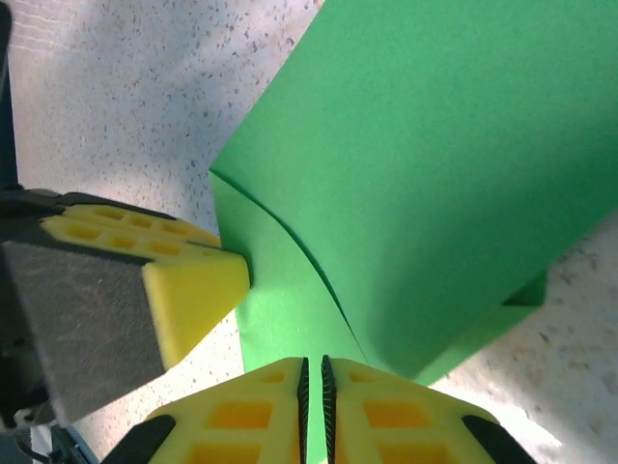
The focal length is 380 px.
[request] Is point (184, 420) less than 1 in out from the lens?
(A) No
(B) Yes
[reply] (A) No
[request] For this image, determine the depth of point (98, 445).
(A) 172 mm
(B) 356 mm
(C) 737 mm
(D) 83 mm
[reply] (B) 356 mm
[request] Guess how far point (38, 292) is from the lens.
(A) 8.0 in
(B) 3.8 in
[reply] (B) 3.8 in
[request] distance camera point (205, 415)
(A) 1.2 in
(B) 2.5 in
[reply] (B) 2.5 in
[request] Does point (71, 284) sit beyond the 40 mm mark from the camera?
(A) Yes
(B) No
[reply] (A) Yes
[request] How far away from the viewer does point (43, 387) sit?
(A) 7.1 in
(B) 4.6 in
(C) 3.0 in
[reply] (B) 4.6 in
